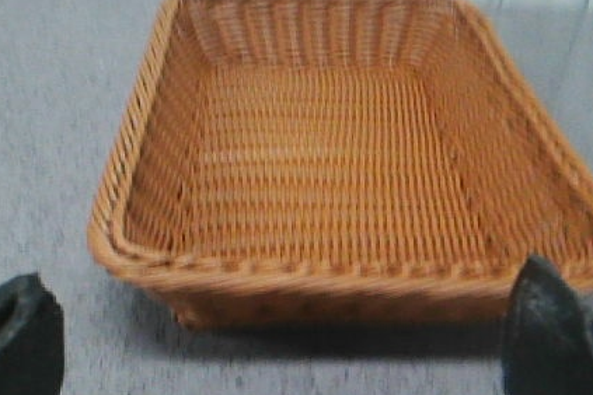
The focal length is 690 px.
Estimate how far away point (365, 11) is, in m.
0.550
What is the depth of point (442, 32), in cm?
54.1
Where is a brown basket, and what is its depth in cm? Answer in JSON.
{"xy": [332, 154], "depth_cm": 45.4}
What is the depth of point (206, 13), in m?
0.538
